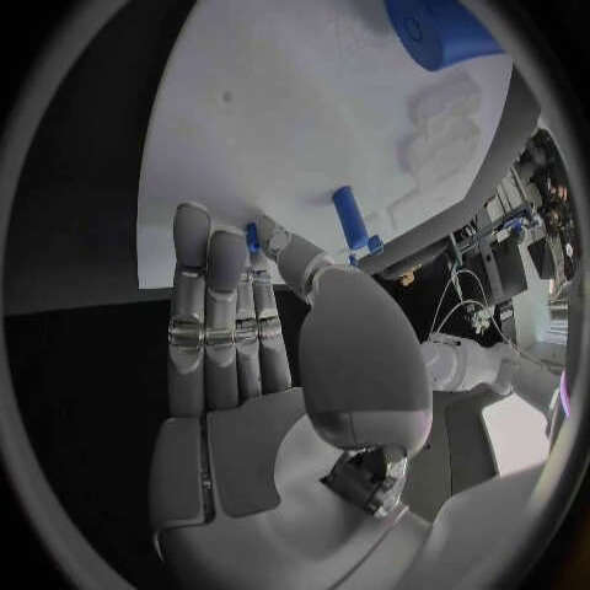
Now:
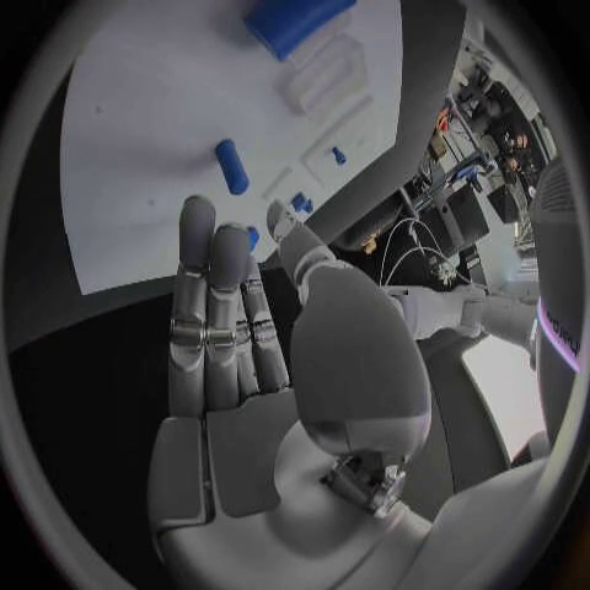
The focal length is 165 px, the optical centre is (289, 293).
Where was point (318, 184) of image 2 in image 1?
[392, 229]
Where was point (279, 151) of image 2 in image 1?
[376, 199]
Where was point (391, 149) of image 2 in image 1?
[458, 203]
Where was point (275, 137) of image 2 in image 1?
[380, 186]
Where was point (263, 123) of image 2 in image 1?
[376, 173]
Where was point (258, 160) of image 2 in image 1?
[357, 203]
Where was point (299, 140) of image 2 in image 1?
[395, 192]
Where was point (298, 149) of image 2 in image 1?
[391, 199]
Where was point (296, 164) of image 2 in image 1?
[383, 211]
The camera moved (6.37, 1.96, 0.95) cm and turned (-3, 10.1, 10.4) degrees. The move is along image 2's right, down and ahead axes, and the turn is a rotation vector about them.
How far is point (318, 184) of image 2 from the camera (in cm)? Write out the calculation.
In image 1: (392, 229)
Lens distortion: too large to triangulate
Estimated depth ≈ 26.0 cm
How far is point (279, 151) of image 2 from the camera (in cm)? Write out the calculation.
In image 1: (376, 199)
Lens distortion: too large to triangulate
Estimated depth ≈ 16.0 cm
